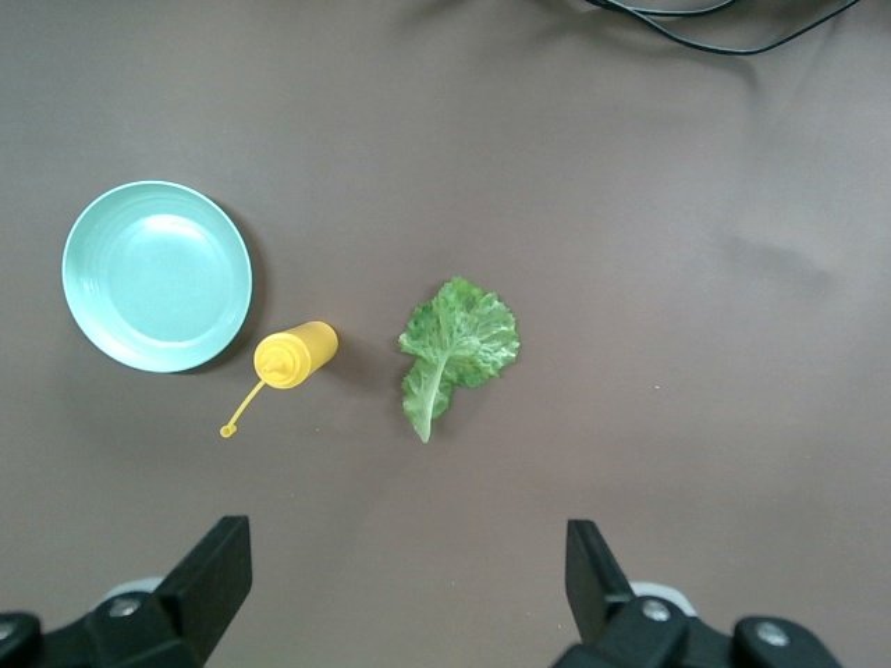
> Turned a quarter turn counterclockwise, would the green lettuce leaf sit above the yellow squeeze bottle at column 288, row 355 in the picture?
Yes.
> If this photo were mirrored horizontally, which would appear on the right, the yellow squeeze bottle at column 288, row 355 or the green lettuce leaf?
The yellow squeeze bottle.
